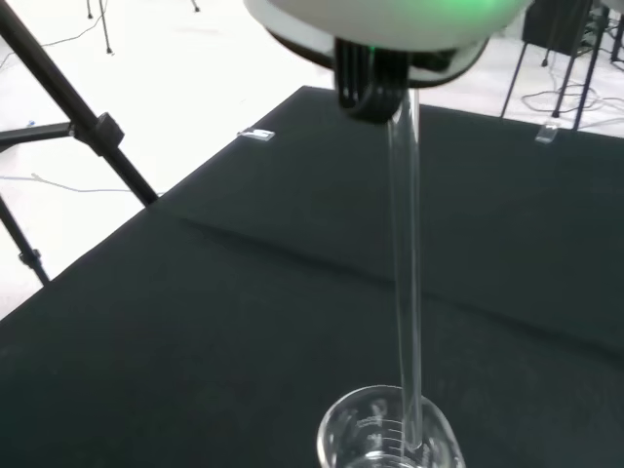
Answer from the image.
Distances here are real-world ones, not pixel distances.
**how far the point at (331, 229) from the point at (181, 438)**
Estimated: 0.256 metres.

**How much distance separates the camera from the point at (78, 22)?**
3.490 metres from the camera.

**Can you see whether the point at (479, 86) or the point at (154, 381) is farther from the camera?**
The point at (479, 86) is further.

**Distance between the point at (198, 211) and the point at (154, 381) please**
Around 0.225 metres, point to point.

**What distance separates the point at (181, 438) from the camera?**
About 0.421 metres.

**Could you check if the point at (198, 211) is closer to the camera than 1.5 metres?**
Yes

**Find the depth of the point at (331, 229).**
Maybe 0.598 metres.

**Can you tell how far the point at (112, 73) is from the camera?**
Roughly 2.900 metres from the viewpoint.

